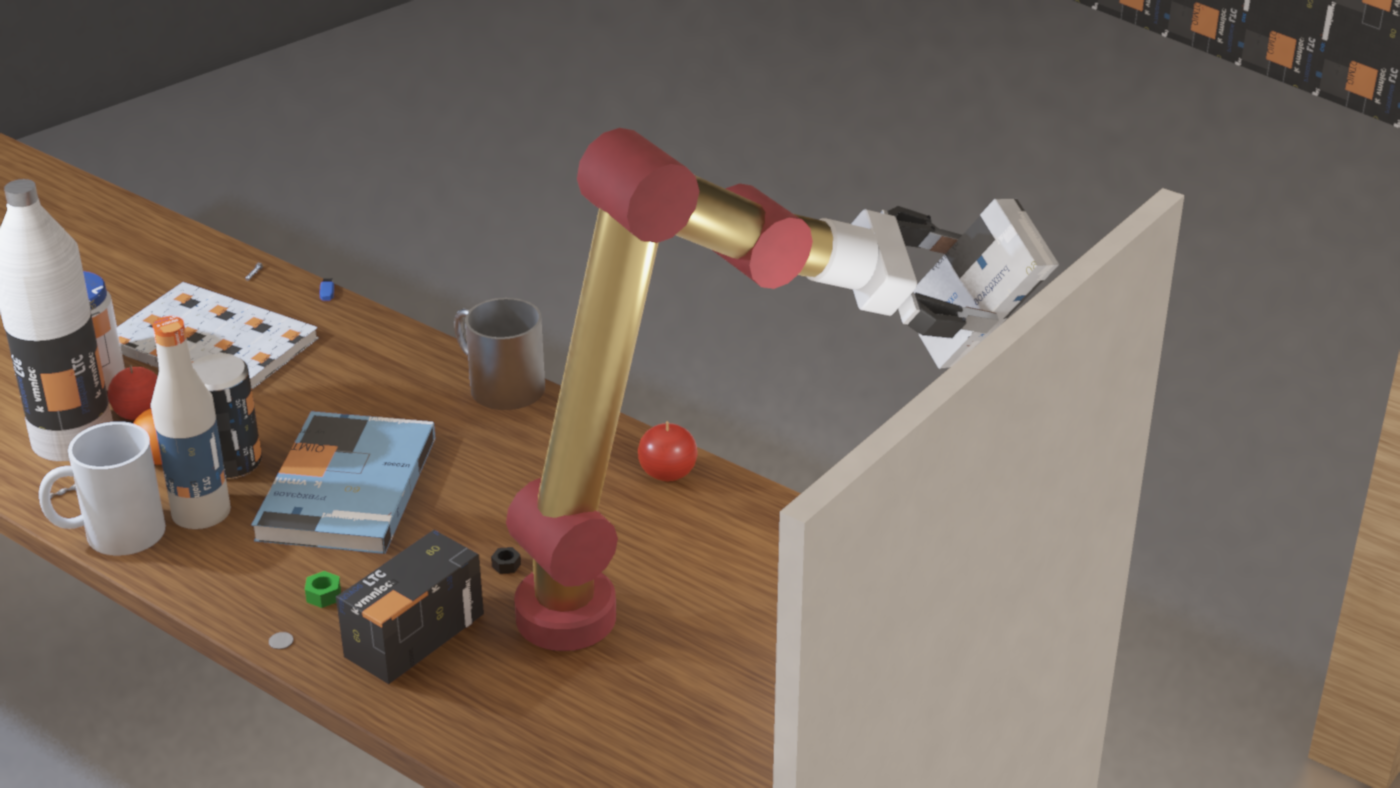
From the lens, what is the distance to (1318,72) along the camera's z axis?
475.4 cm

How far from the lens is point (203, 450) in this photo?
2114mm

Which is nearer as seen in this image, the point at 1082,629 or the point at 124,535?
the point at 1082,629

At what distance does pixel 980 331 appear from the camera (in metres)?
2.13

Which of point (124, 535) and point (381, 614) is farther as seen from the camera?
point (124, 535)

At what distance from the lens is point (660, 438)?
2.20m

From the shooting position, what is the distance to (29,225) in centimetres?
212.1

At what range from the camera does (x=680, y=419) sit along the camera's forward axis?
12.308 ft

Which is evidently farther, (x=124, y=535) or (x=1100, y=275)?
(x=124, y=535)

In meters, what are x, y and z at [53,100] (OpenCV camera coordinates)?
(-1.425, -0.647, 4.644)

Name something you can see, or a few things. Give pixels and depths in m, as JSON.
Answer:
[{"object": "mug", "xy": [111, 489], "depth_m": 2.080}, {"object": "plug", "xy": [327, 289], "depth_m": 2.523}]

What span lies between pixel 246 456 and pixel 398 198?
2.24 m

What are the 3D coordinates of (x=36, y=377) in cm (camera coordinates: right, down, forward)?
(-69.2, -1.7, 219.7)

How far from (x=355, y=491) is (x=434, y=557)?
211 millimetres

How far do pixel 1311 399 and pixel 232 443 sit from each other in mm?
2254

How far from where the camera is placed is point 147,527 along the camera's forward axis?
2126mm

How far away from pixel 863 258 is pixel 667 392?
1786 millimetres

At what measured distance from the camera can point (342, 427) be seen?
2.27 m
